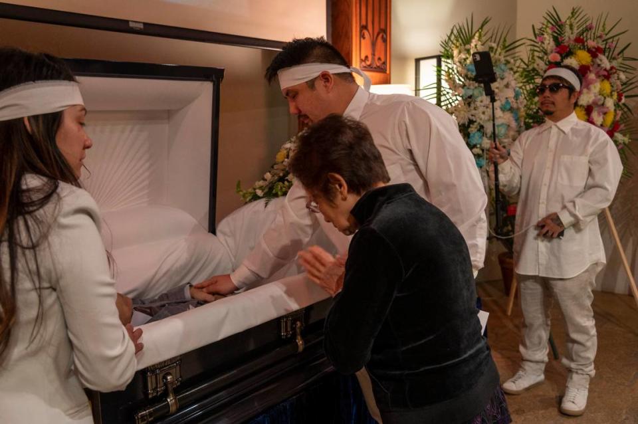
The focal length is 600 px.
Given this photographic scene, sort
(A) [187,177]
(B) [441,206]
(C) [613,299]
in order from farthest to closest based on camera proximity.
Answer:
(C) [613,299] > (A) [187,177] > (B) [441,206]

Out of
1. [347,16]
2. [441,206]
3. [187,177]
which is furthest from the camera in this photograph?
[347,16]

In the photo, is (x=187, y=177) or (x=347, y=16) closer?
(x=187, y=177)

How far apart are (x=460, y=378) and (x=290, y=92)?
1022 mm

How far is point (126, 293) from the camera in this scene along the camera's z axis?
2186mm

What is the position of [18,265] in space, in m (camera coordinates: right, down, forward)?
(-0.48, 0.08, 0.96)

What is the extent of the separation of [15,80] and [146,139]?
1.24 metres

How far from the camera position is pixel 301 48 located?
1855mm

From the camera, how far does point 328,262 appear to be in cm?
149

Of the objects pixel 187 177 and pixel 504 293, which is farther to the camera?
pixel 504 293

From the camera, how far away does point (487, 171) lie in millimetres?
3373

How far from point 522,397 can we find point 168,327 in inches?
78.9

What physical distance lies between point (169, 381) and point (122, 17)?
126 cm

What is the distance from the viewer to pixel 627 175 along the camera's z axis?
394cm

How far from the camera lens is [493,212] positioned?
13.6 feet

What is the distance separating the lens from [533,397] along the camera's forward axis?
277cm

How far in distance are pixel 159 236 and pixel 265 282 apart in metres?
0.45

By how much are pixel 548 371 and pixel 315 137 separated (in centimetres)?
233

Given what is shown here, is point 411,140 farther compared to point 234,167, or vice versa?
point 234,167

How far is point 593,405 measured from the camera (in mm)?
2693

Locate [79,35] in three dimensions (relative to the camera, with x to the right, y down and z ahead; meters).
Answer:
(-0.82, -0.61, 2.07)

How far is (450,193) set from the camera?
1.77 meters

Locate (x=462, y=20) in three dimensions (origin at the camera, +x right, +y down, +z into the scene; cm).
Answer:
(103, -137, 431)
